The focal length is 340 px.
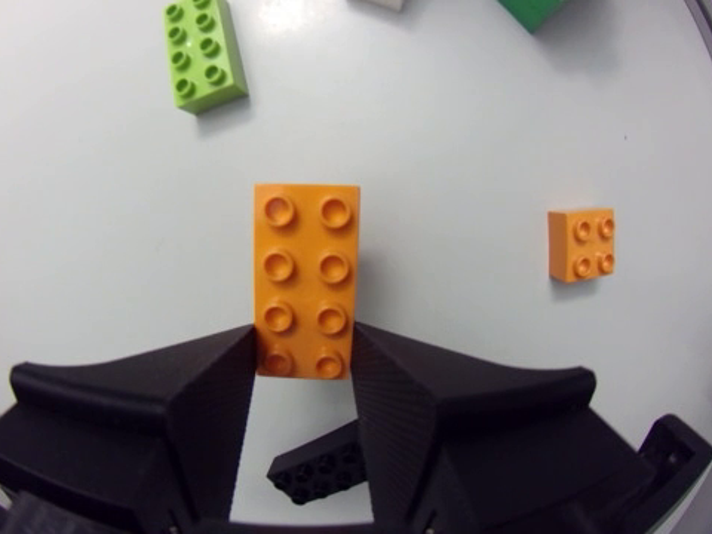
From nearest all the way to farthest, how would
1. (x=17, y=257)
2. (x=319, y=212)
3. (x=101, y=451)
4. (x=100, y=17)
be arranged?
(x=101, y=451) < (x=319, y=212) < (x=100, y=17) < (x=17, y=257)

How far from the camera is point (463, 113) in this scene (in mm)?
139

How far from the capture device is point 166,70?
0.457ft

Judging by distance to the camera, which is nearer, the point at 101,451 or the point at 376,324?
the point at 101,451

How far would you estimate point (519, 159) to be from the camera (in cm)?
14.1

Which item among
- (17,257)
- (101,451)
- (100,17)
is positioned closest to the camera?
(101,451)

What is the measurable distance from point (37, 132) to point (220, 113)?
6.54 inches

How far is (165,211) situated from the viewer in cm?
15.5

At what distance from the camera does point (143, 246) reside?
0.16m

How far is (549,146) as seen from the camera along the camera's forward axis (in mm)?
139

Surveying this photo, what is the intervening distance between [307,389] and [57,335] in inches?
7.99

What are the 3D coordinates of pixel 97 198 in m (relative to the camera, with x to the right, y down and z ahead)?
(-0.155, -0.040, 0.156)

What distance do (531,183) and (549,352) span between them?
0.09 metres

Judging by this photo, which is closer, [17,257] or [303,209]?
[303,209]

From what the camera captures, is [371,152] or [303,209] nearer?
[303,209]

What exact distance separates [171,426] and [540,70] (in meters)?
0.19

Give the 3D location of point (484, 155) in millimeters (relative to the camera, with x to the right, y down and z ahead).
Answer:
(61, -50, 142)

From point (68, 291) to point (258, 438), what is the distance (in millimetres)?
165

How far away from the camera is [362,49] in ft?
0.44

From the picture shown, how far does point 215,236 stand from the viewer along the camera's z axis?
15.7cm

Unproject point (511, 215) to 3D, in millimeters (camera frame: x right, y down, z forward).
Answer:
(74, -23, 147)

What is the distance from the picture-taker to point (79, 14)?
0.421ft

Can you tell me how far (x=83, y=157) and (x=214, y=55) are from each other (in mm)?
115
